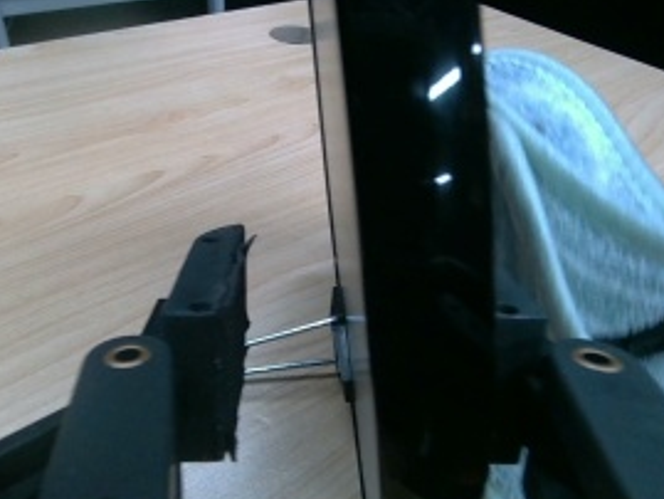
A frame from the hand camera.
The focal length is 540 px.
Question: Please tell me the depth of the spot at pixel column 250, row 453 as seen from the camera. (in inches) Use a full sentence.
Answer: The spot at pixel column 250, row 453 lies at roughly 7.4 in from the camera.

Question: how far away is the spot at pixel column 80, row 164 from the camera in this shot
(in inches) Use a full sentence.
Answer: The spot at pixel column 80, row 164 appears at a camera distance of 11.9 in.

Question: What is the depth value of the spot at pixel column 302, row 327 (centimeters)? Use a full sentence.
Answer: The range from the camera to the spot at pixel column 302, row 327 is 23.3 cm.

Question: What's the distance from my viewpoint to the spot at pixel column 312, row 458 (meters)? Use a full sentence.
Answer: Along the camera's viewing axis, the spot at pixel column 312, row 458 is 0.190 m out.

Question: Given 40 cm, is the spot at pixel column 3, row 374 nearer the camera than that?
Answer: yep

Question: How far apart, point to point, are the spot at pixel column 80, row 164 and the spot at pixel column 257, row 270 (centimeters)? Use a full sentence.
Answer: From the spot at pixel column 80, row 164 to the spot at pixel column 257, row 270 it is 13.6 cm.

